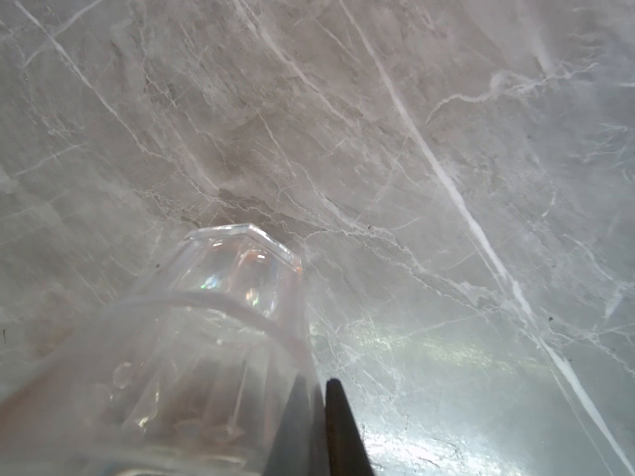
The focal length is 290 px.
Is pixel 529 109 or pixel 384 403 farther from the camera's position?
pixel 384 403

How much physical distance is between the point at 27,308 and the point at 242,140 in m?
0.172

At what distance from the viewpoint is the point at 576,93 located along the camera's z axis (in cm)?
14.8

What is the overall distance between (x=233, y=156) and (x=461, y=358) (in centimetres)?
16.8

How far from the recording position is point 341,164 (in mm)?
162

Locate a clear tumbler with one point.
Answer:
(198, 334)

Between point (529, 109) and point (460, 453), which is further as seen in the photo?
point (460, 453)

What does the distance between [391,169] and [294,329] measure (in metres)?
0.102

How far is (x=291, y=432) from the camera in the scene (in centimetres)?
7.2

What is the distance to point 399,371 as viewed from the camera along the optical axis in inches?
6.76

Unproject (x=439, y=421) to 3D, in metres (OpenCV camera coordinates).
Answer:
(0.070, 0.099, 0.173)

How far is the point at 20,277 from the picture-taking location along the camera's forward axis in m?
0.187

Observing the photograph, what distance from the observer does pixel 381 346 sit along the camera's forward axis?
0.171 m

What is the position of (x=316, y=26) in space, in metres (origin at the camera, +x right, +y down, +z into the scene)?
(-0.001, -0.107, 0.155)

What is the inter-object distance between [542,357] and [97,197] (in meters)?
0.270

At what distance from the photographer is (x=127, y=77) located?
16.7 centimetres

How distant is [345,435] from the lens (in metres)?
0.071
